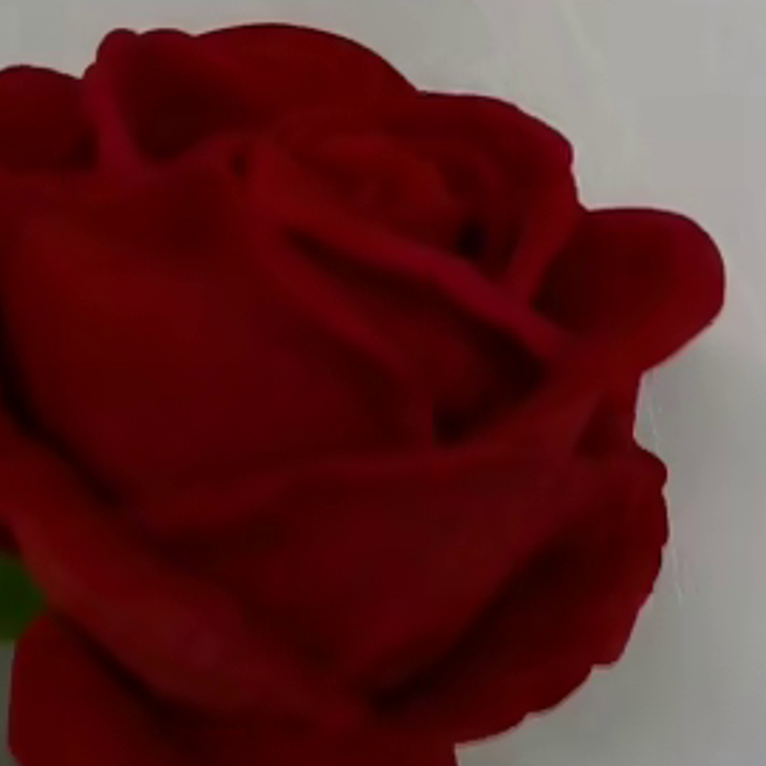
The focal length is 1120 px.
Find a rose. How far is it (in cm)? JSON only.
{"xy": [298, 433], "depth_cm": 9.0}
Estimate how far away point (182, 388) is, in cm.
9.0
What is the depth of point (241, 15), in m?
0.142
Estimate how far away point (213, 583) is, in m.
0.093
